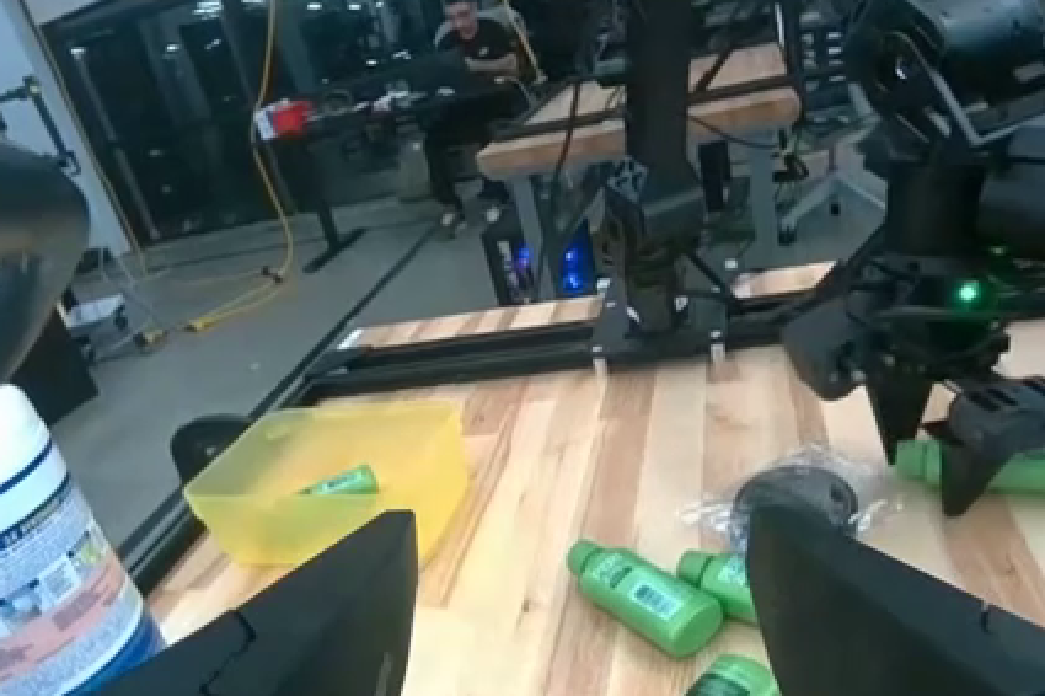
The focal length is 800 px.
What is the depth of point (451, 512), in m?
0.590
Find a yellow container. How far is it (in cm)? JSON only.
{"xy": [276, 525], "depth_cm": 56.4}
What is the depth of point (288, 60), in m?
4.618
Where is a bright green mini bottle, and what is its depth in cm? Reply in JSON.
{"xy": [714, 571], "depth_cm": 43.8}
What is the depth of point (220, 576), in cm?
59.6
